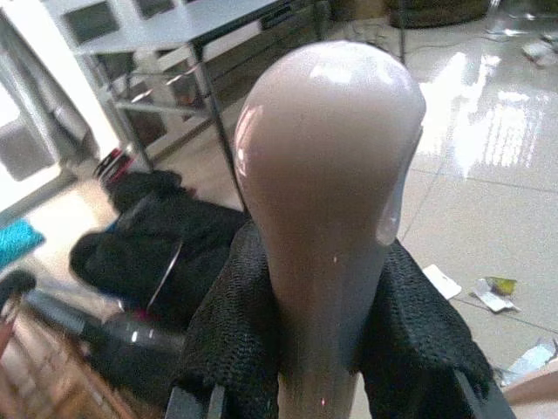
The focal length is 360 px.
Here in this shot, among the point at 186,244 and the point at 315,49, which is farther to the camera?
the point at 186,244

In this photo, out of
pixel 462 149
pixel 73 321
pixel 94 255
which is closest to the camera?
pixel 73 321

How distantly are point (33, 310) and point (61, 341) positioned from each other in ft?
0.260

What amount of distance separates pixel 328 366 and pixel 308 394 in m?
0.012

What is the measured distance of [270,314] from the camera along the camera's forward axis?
0.063 metres

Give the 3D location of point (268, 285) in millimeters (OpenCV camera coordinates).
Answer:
(-3, 14, 65)

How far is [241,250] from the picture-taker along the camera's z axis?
72mm

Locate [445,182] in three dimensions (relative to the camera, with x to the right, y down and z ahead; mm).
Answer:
(582, -96, 1265)

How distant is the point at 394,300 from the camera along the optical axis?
2.50 inches

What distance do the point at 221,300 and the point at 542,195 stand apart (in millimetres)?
1349

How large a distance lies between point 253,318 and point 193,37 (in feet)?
3.172

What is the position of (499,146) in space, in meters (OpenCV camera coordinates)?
(0.834, -0.245, 1.357)

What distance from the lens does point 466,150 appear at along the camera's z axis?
137.9cm

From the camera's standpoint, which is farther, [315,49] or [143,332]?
[143,332]

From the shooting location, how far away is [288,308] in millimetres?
62

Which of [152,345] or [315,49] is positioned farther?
[152,345]

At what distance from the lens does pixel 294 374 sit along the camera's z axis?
0.237 feet

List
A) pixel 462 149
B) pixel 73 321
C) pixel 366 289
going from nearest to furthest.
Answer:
pixel 366 289 → pixel 73 321 → pixel 462 149

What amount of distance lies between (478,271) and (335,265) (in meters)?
1.064

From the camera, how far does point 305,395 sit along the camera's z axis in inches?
3.00

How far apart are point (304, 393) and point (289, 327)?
0.021 meters

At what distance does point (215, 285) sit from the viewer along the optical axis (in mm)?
72

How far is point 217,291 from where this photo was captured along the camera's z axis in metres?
0.068
